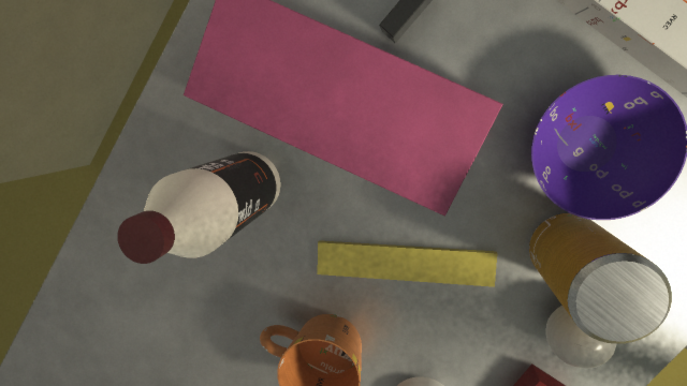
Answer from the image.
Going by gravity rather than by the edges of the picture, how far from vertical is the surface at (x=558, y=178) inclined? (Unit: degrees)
41
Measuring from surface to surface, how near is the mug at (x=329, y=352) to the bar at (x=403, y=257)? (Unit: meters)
0.044
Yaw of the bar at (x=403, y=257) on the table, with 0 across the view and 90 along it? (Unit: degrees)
1
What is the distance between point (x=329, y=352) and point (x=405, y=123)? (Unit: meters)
0.252
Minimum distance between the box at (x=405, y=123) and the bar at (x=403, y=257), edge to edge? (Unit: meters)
0.043
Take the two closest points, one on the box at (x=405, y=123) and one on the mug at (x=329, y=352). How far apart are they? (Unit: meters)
0.145
